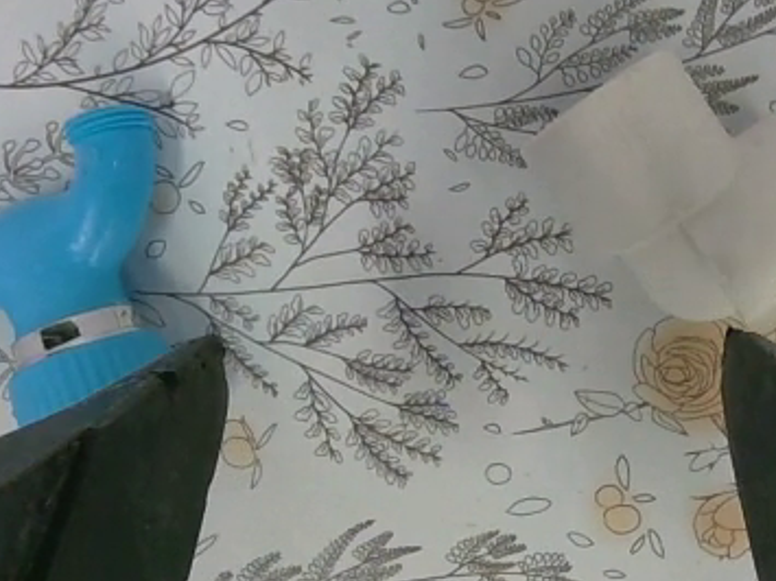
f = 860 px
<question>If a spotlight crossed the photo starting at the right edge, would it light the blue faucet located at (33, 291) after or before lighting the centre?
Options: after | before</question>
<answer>after</answer>
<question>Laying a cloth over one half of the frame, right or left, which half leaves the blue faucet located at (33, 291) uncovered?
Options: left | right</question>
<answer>right</answer>
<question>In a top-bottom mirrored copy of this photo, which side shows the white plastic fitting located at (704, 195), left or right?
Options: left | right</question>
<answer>right</answer>
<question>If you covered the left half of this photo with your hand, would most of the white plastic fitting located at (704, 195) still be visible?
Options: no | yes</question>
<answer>yes</answer>
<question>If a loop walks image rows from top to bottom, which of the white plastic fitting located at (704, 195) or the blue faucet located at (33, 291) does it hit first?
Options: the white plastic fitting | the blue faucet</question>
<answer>the white plastic fitting</answer>
